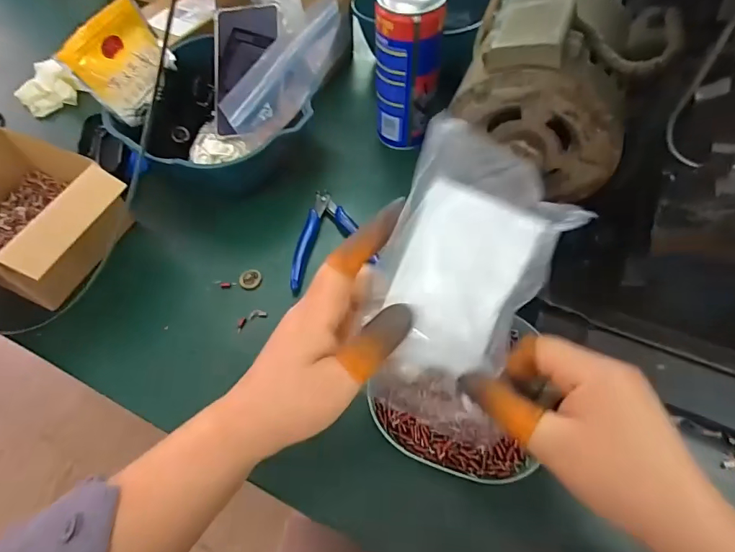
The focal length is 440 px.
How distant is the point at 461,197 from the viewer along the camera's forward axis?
244mm

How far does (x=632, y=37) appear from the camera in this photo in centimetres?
32.5

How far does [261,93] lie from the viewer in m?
0.390

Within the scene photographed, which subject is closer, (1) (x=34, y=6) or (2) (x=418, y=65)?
(2) (x=418, y=65)

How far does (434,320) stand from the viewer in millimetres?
264

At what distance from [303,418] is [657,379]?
27.0 cm

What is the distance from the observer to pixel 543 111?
1.020 feet

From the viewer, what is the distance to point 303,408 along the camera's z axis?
246mm

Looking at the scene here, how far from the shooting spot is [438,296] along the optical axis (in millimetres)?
260

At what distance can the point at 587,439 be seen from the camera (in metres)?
0.223

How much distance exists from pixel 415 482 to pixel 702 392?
0.215 m

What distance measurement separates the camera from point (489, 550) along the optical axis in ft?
0.992

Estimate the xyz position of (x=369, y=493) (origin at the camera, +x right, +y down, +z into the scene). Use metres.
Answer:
(0.001, 0.155, 0.317)

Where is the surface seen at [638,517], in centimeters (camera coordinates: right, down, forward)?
(12.1, 10.9, 20.7)

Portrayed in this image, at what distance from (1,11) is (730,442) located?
1.820 metres

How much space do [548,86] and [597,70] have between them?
39mm

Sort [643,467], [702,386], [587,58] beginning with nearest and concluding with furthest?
[643,467]
[587,58]
[702,386]

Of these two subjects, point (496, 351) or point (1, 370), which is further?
point (1, 370)

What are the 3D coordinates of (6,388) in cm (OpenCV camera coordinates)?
(-94.0, 29.1, 109.7)

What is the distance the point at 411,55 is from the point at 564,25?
15.9 centimetres

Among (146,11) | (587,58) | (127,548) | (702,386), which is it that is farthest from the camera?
(146,11)

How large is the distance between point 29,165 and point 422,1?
1.430ft

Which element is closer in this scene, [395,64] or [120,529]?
[120,529]
